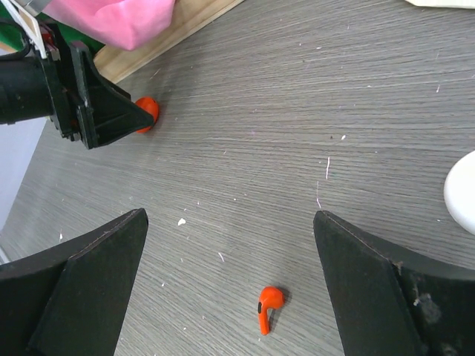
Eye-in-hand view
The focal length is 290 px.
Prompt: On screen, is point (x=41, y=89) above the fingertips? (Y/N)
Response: Y

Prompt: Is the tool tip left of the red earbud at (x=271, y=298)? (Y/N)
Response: Y

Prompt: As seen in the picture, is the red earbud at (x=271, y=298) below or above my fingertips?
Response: below

